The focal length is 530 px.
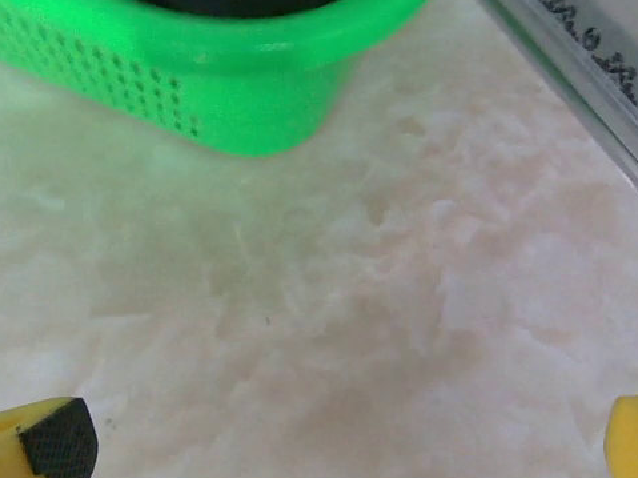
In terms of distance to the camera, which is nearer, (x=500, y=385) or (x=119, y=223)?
(x=500, y=385)

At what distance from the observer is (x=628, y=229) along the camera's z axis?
0.714 ft

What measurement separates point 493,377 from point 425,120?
0.392 ft

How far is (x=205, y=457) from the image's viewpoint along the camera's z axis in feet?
0.570

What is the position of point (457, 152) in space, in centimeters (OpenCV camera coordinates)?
(6.3, -3.9, 23.3)

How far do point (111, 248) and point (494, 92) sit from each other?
18.8 centimetres

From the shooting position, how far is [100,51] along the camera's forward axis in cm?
18.1

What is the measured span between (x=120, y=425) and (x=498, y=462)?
127mm

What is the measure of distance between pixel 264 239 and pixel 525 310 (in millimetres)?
106

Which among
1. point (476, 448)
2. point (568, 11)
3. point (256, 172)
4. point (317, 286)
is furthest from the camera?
point (568, 11)

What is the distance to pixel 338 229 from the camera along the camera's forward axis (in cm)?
21.4

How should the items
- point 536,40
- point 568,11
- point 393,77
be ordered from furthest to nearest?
point 568,11
point 536,40
point 393,77

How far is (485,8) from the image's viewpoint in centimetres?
28.0

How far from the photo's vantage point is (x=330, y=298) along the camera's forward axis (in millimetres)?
200

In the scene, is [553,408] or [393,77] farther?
[393,77]

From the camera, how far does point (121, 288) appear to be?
19.9 cm

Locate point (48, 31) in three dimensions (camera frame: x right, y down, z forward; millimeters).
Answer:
(-93, -72, 184)

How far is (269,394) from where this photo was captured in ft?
0.600

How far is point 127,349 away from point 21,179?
8.9cm

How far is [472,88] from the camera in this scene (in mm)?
252

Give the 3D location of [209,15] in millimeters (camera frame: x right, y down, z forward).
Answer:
(-35, -72, 168)

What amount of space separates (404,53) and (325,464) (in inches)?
7.61

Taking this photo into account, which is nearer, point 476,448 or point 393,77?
point 476,448
